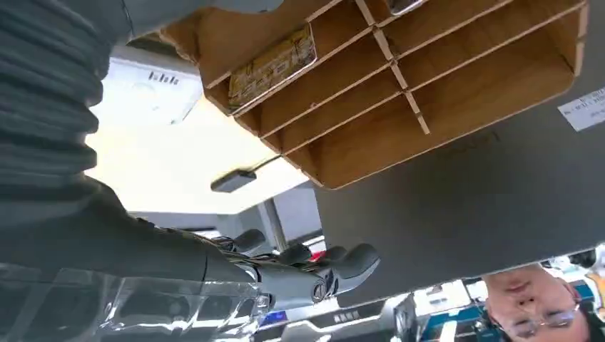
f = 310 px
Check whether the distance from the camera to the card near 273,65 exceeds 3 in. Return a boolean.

true

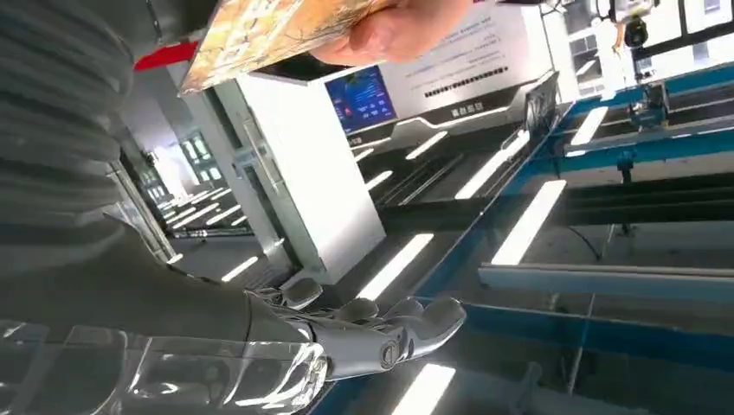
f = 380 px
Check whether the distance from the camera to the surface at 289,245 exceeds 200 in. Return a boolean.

false

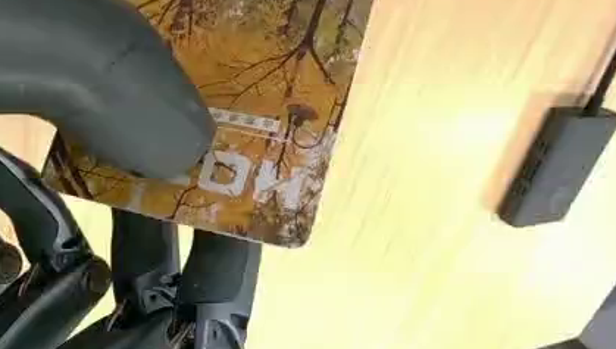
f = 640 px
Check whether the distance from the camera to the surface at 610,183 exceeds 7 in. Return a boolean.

true

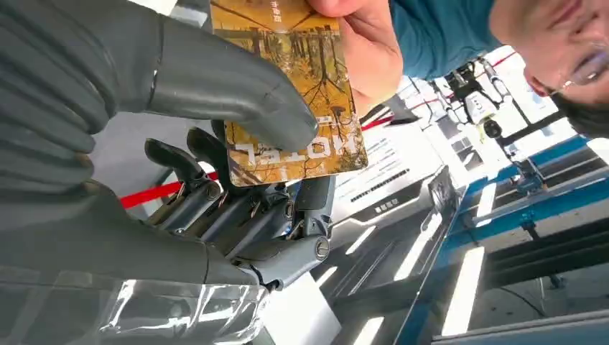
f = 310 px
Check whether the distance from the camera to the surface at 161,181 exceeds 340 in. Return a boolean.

false

